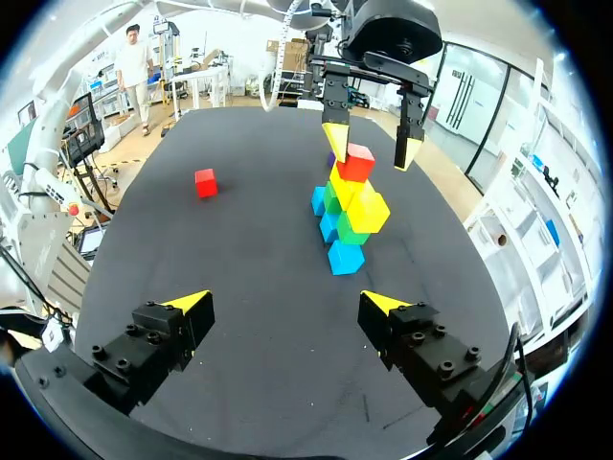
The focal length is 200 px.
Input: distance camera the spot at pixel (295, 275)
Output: approx. 8.8 inches
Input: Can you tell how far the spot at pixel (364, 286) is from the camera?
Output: approx. 8.8 inches
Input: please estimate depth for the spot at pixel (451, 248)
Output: approx. 11.0 inches
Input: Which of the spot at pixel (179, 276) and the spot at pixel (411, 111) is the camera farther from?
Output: the spot at pixel (179, 276)
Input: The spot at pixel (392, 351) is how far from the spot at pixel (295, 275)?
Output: approx. 6.6 inches
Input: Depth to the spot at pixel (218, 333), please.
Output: approx. 6.6 inches
